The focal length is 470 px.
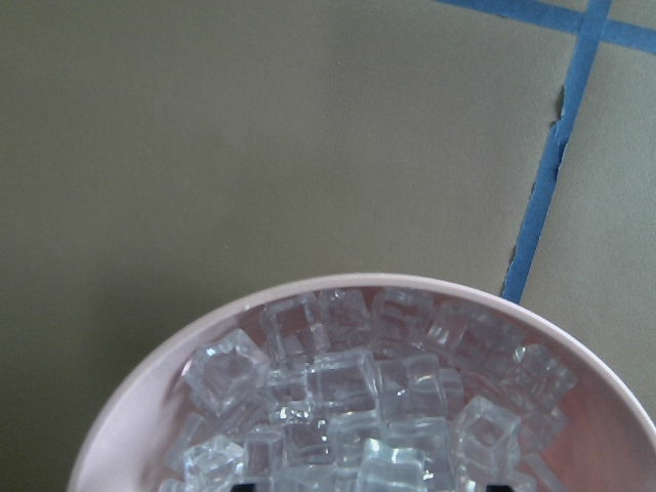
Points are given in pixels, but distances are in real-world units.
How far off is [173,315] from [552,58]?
8.84 inches

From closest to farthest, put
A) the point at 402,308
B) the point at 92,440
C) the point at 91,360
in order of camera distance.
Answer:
the point at 92,440 < the point at 402,308 < the point at 91,360

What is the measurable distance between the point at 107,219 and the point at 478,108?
192mm

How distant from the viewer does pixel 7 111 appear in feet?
0.773

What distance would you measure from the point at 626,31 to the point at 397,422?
0.205 meters

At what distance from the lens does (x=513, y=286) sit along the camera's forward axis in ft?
0.779

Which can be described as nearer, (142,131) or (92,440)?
(92,440)

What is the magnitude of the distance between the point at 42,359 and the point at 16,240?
6.5 centimetres

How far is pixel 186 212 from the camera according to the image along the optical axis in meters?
0.239

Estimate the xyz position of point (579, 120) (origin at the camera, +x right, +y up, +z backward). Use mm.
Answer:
(119, 59, -225)

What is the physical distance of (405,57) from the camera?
22.4 centimetres

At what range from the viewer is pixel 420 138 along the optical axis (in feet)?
0.752

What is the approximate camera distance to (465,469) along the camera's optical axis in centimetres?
18.4

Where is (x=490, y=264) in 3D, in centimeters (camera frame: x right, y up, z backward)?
(8.0, -1.0, -23.6)

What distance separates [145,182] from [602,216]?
0.226 m

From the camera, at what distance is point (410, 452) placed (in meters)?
0.182

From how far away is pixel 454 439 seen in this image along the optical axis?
0.184 m

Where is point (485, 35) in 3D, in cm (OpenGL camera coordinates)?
(7.3, 9.8, -22.2)

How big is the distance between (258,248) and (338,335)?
0.239ft

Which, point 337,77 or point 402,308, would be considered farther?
point 337,77

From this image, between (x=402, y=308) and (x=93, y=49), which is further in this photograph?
(x=93, y=49)

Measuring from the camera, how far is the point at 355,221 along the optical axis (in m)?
0.236

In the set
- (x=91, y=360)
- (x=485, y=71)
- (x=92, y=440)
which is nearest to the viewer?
(x=92, y=440)
